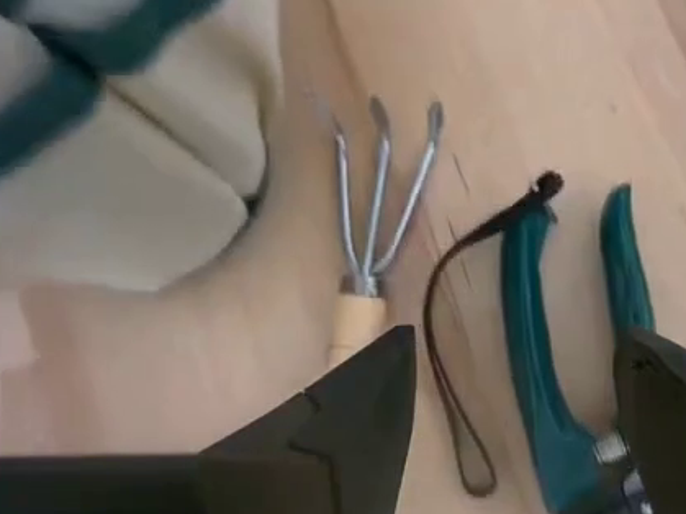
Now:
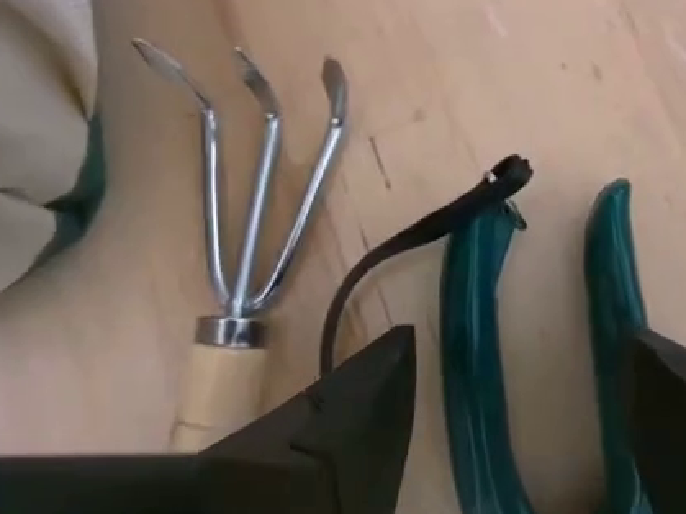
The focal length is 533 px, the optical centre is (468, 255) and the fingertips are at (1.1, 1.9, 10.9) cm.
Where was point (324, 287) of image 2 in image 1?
[424, 260]
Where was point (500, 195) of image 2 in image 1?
[539, 201]
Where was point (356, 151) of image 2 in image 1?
[443, 163]
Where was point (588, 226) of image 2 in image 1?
[601, 220]
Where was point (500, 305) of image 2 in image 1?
[542, 277]
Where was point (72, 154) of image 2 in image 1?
[258, 164]
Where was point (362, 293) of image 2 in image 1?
[450, 269]
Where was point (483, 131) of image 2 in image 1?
[532, 149]
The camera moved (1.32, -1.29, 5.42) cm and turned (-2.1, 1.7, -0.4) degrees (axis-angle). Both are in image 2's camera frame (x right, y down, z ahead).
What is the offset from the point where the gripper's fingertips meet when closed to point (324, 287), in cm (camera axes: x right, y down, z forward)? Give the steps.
In image 1: (424, 260)
Lens distortion: small
Corrected for the turn = (424, 260) rotated by (2.1, -1.7, 0.4) degrees = (408, 240)
Parallax in x = 408 - 324 = 84 px
Pixels from centre = 408 - 468 = -60 px
Depth = (focal length * move right - pixels from centre * move ahead) / parallax = (533 * 1.32 - (-60) * 5.42) / 84 = (703.56 - (-325.2)) / 84 = 1028.76 / 84 = 12.2 cm
Right of the camera = (x - centre x) * depth / focal length = (324 - 468) * 12.2 / 533 = -3.3 cm
Down from the camera = (y - centre y) * depth / focal length = (287 - 255) * 12.2 / 533 = 0.7 cm
From the fingertips = (right, down, depth) - fingertips = (-3.3, 0.7, 12.2) - (1.1, 1.9, 10.9) = (-4.4, -1.2, 1.3) cm
Between the fingers? no
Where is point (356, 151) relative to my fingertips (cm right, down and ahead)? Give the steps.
In image 1: (443, 163)
Lens distortion: small
Corrected for the turn = (443, 163) rotated by (2.1, -1.7, 0.4) degrees = (428, 142)
Parallax in x = 428 - 356 = 72 px
Pixels from centre = 428 - 468 = -40 px
Depth = (focal length * move right - pixels from centre * move ahead) / parallax = (533 * 1.32 - (-40) * 5.42) / 72 = (703.56 - (-216.8)) / 72 = 920.36 / 72 = 12.8 cm
Right of the camera = (x - centre x) * depth / focal length = (356 - 468) * 12.8 / 533 = -2.7 cm
Down from the camera = (y - centre y) * depth / focal length = (151 - 255) * 12.8 / 533 = -2.5 cm
From the fingertips = (right, down, depth) - fingertips = (-2.7, -2.5, 12.8) - (1.1, 1.9, 10.9) = (-3.8, -4.4, 1.9) cm
Between the fingers? no
